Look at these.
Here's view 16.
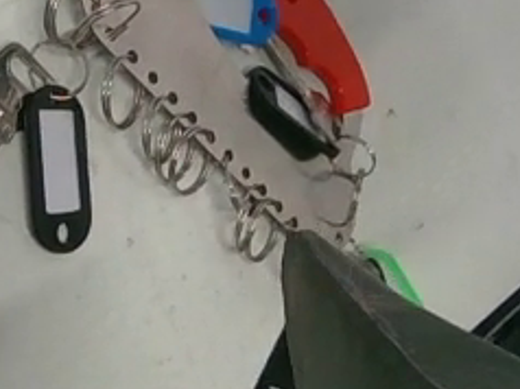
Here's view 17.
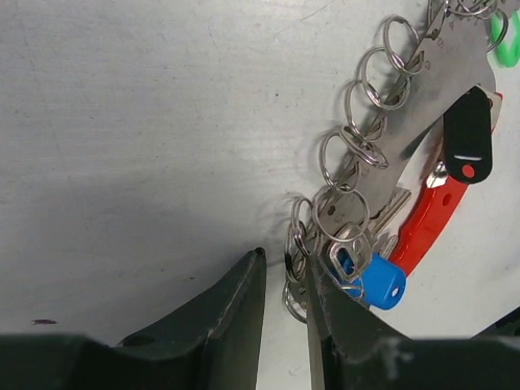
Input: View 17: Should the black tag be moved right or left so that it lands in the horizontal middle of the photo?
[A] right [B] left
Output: [B]
